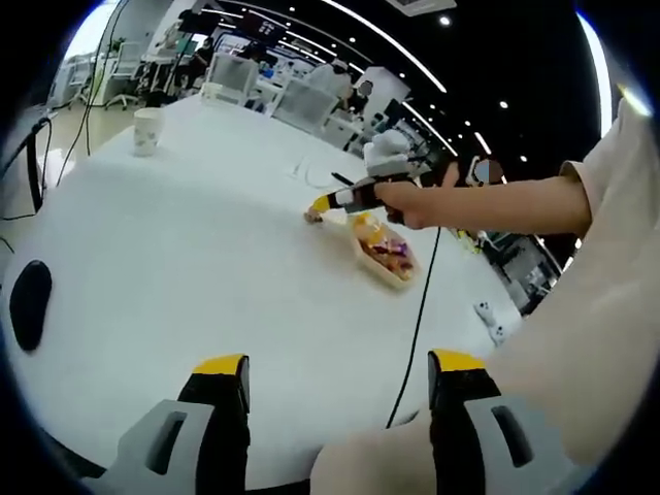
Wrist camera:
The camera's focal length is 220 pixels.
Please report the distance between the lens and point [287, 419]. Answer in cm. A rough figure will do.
17 centimeters
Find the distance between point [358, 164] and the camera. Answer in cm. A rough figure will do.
106 centimeters
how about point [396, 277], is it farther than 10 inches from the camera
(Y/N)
Y
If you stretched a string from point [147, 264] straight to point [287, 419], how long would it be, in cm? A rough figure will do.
23 centimeters
